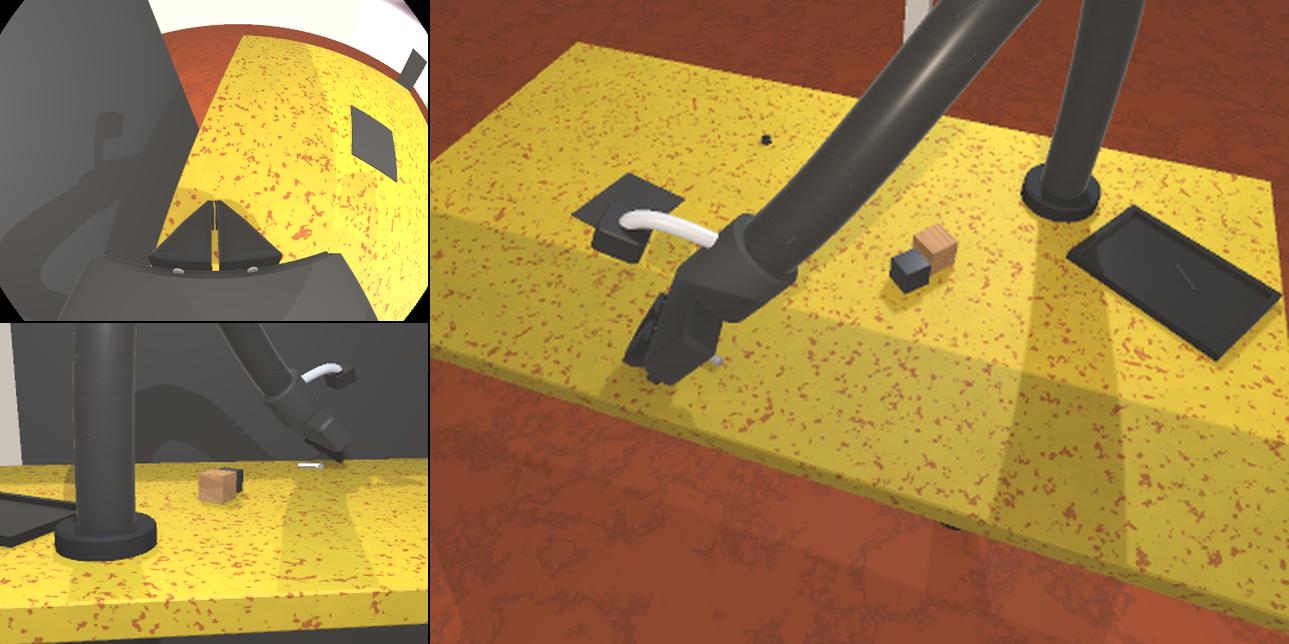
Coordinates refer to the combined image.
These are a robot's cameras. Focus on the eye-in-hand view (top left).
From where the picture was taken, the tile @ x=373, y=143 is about 5 in away.
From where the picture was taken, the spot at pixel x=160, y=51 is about 14 in away.
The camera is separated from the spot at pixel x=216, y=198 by 5 in.
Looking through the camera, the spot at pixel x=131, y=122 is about 14 in away.
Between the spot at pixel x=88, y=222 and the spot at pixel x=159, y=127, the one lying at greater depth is the spot at pixel x=159, y=127.
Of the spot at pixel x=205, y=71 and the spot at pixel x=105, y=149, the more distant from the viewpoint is the spot at pixel x=205, y=71.
